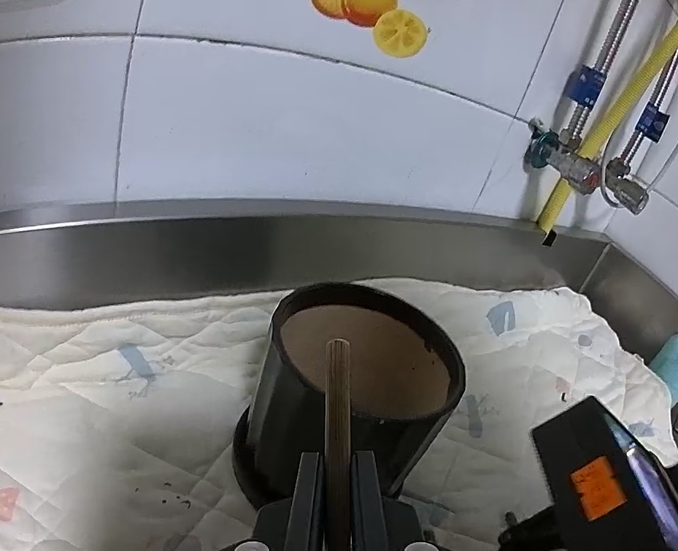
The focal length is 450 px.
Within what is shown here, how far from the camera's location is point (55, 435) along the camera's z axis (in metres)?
0.228

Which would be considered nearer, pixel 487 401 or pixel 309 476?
pixel 309 476

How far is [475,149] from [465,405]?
0.232 metres

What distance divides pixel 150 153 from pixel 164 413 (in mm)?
169

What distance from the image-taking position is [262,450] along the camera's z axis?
226 millimetres

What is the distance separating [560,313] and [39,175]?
22.45 inches

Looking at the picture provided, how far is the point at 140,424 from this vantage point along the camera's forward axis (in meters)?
0.259

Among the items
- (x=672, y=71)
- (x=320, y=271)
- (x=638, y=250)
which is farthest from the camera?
(x=638, y=250)

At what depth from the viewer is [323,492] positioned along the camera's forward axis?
0.100 meters

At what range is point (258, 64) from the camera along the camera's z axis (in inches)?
10.35

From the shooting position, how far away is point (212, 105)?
264mm

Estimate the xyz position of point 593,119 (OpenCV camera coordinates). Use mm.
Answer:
(287, -190, 437)

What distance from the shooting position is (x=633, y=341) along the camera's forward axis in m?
0.568

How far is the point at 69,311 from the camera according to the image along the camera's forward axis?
0.830 feet

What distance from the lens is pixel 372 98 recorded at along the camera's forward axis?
0.317 m

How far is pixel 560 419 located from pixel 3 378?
31.9cm

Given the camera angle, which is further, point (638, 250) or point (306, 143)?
point (638, 250)

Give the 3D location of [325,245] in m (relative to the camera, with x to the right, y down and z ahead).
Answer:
(-0.010, -0.023, 0.343)

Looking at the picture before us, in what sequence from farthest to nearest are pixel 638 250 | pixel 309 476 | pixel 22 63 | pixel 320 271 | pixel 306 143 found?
1. pixel 638 250
2. pixel 320 271
3. pixel 306 143
4. pixel 22 63
5. pixel 309 476

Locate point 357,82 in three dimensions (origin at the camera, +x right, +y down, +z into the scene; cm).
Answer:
(1.3, -13.9, 30.3)

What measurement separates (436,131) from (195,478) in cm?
32.0

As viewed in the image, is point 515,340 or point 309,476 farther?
point 515,340

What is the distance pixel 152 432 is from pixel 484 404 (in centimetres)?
27.6
